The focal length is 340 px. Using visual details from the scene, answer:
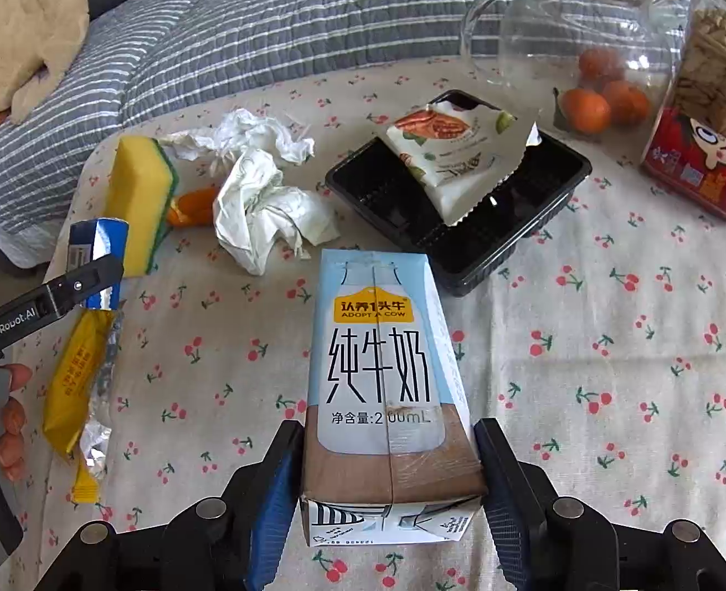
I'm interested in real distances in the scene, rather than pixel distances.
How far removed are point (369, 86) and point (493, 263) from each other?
215 millimetres

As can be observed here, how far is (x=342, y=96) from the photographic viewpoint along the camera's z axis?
0.317m

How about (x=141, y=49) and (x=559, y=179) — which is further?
(x=141, y=49)

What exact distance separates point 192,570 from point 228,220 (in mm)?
201

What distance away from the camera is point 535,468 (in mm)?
86

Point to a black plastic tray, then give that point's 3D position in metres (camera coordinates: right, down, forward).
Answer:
(500,233), at (0.066, -0.030, 0.187)

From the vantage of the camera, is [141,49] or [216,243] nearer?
[216,243]

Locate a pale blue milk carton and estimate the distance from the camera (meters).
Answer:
(384, 388), 0.114 meters

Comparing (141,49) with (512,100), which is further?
(141,49)

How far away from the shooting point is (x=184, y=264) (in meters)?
0.271

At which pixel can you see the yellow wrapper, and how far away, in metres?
[77,383], 0.232 metres

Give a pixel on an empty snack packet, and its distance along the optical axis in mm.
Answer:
(462, 161), 210 mm

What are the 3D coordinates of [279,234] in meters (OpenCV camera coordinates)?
(-0.055, -0.040, 0.261)

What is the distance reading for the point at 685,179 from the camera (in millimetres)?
192

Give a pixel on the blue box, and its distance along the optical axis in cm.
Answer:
(102,244), 21.1 cm

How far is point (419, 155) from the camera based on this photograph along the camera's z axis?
21.9 centimetres

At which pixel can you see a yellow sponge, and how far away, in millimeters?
(140, 200), 228 millimeters

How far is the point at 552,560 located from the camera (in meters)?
0.059

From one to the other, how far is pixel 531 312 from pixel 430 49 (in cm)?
26.7

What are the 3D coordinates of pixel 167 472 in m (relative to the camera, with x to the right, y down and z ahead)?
(-0.117, 0.101, 0.203)

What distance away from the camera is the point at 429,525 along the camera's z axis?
97 mm

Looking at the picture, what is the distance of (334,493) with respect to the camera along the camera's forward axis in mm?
90

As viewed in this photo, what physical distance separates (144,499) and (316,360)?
17.3 centimetres
